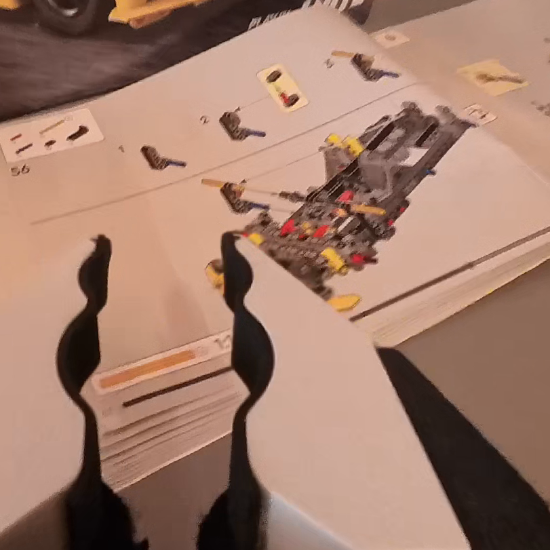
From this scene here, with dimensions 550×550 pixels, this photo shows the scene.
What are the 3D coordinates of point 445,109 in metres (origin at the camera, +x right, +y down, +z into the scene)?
(0.085, -0.087, 0.312)

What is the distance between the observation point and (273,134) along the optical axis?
0.299 meters

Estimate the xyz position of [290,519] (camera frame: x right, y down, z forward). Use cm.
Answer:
(0.1, 3.1, 6.9)

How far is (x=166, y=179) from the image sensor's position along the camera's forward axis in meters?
0.276

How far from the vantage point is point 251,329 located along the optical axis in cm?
10.5

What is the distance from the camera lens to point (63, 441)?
0.072m

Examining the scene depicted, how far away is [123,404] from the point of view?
20.1cm

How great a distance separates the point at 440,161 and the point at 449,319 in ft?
0.279

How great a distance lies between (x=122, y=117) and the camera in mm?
299

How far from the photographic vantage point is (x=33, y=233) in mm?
242

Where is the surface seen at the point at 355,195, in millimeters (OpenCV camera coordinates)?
(36, -39, 282)

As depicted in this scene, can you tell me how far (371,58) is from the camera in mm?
325

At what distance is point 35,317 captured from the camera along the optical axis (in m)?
0.094
